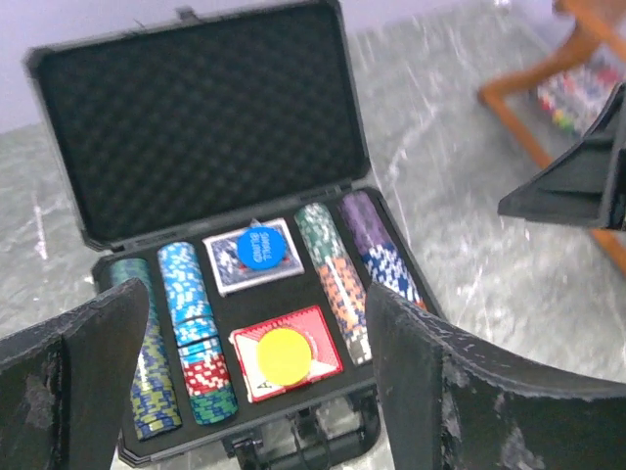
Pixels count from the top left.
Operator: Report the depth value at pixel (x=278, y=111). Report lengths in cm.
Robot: 48.3
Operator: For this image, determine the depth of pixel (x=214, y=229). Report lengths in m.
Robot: 0.460
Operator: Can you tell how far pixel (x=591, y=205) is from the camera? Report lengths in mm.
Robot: 326
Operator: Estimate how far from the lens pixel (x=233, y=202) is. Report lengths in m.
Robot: 0.480
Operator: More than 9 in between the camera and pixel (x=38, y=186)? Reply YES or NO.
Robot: YES
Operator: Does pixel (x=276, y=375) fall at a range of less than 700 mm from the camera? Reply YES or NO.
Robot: YES
